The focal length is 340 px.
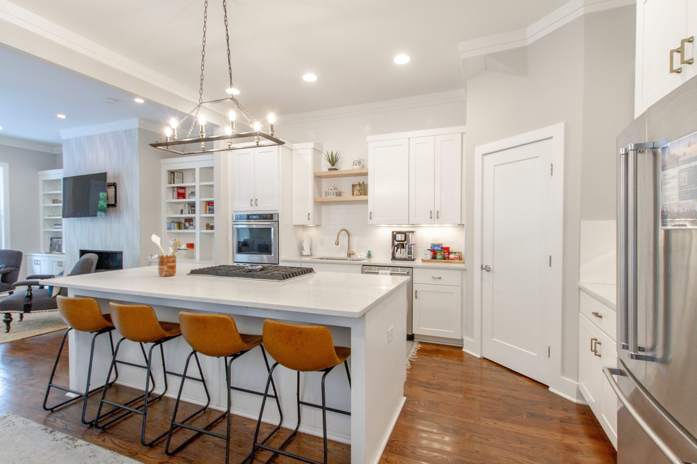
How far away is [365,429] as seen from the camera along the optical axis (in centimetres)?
172

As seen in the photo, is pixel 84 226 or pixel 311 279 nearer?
pixel 311 279

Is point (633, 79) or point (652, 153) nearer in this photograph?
point (652, 153)

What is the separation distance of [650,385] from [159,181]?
21.3 feet

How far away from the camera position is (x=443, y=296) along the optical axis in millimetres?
3686

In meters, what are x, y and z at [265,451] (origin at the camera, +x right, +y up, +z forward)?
(-0.49, -1.29, 1.98)

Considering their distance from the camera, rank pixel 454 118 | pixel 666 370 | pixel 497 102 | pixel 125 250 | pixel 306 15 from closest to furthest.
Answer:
pixel 666 370 < pixel 306 15 < pixel 497 102 < pixel 454 118 < pixel 125 250

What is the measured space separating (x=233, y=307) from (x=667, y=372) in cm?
192

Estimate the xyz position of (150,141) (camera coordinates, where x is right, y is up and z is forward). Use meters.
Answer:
(-3.33, 1.53, 5.69)

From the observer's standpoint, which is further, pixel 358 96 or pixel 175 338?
pixel 358 96

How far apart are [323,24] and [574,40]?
6.39ft

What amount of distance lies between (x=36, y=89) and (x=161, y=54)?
7.27ft

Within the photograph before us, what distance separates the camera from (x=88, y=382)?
2.27 meters

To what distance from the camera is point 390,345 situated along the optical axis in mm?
2162

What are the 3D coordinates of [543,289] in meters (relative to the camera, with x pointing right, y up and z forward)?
(1.59, -0.47, 2.76)

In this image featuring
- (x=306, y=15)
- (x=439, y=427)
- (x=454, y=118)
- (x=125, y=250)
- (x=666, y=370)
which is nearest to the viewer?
(x=666, y=370)

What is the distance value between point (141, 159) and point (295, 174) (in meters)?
2.76

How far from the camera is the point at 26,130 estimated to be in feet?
19.5

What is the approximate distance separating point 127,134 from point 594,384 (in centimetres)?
669

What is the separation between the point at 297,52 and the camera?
3242 mm

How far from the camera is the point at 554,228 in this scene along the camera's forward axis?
2654 millimetres

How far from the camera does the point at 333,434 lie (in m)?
2.08

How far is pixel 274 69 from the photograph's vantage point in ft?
11.7
